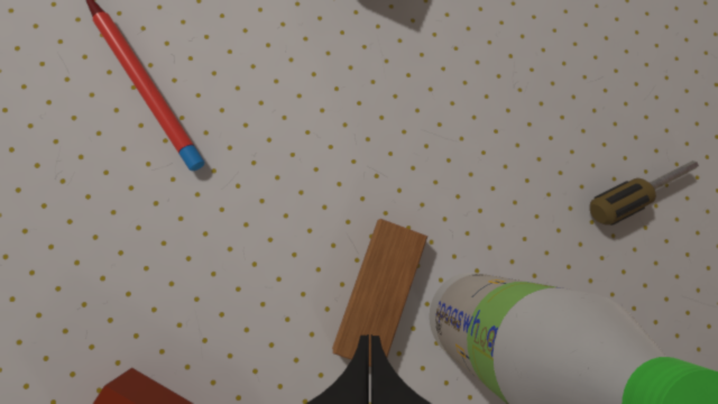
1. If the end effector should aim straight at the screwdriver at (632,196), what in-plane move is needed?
Right 179mm; up 32mm.
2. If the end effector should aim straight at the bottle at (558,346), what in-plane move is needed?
Right 68mm; up 20mm.
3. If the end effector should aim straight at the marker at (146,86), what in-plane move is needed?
Left 145mm; up 104mm.
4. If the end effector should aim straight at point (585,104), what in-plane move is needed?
Right 161mm; up 89mm.
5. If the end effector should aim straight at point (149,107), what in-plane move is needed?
Left 143mm; up 91mm.
